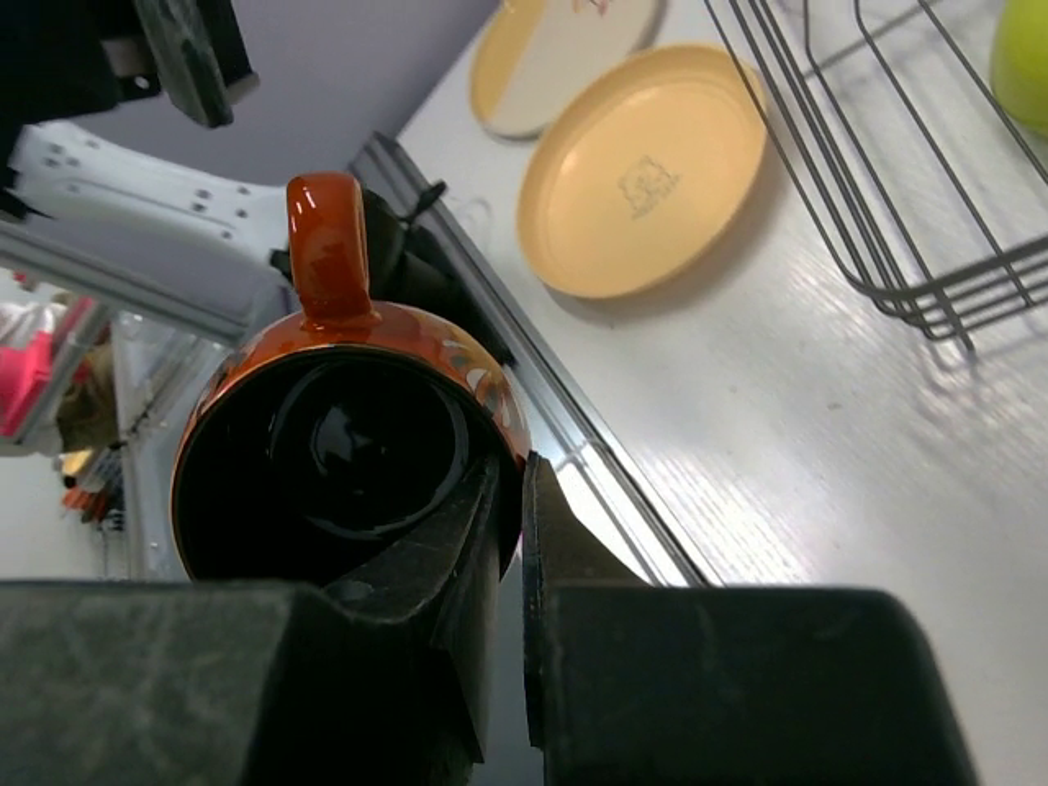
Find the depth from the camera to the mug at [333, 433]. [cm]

16.5 cm.

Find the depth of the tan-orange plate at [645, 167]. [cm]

47.2 cm.

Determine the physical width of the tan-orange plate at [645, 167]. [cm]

19.2 cm.

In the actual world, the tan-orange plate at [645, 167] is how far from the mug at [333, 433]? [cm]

37.7 cm.

